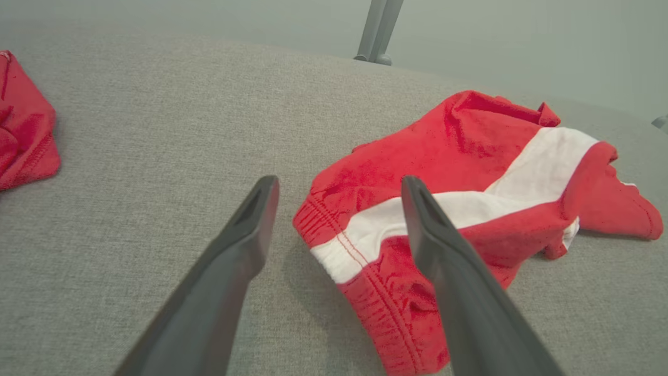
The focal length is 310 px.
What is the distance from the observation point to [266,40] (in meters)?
0.654

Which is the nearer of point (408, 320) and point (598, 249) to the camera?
point (408, 320)

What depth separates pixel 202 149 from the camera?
0.233 meters

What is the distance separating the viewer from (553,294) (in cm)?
22.2

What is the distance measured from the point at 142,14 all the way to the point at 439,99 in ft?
2.040

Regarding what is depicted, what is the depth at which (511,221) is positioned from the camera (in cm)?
16.3

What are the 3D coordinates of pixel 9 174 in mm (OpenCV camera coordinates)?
(-200, -8, 178)

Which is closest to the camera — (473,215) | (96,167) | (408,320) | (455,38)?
(408,320)

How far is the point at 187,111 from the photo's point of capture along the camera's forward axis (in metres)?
0.257

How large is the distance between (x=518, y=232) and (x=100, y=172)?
262mm

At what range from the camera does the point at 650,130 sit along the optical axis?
484mm

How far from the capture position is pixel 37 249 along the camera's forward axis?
167 mm

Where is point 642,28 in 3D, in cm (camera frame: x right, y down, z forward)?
(74.7, -38.5, 68.6)

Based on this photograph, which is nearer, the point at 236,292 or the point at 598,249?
the point at 236,292

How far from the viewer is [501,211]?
16.8 centimetres

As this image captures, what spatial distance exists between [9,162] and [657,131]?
2.671ft

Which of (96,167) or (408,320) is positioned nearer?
(408,320)

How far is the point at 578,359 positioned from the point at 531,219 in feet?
0.371

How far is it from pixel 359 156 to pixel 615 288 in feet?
0.760

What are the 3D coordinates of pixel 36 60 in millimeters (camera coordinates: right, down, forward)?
(-282, -120, 268)

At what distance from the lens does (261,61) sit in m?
0.344

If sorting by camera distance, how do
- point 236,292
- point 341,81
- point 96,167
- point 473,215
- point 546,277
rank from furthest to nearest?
1. point 341,81
2. point 546,277
3. point 96,167
4. point 473,215
5. point 236,292

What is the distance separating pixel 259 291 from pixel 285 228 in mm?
43
